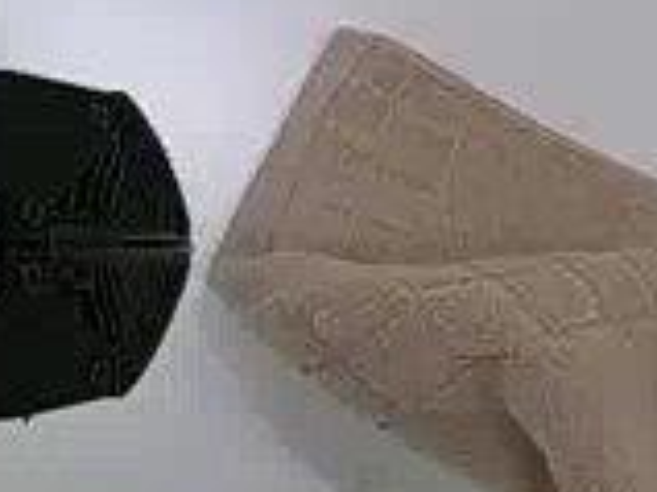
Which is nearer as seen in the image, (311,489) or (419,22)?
(311,489)

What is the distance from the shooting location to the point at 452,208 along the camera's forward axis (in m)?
0.37

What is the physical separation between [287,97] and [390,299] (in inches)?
4.12

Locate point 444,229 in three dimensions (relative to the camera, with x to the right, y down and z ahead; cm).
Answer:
(4.8, -0.7, 36.5)

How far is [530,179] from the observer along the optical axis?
387 millimetres

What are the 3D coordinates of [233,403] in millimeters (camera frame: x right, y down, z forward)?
(-30, 52, 304)

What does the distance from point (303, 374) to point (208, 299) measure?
0.04 metres

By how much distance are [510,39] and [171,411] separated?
249 millimetres

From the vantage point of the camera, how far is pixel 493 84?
0.41 m

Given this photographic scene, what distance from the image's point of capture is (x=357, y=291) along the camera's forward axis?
320mm

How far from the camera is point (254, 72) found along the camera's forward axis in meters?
0.37

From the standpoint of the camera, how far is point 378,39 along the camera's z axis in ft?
1.32

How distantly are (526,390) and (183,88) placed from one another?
174mm

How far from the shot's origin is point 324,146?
36.7 cm

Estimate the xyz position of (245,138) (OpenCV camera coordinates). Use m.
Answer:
(-0.030, -0.042, 0.357)

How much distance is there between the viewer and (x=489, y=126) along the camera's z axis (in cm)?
39.4

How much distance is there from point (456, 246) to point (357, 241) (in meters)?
0.04

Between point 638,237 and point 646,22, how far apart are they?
0.507 ft

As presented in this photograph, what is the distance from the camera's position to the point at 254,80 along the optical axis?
37.2 centimetres
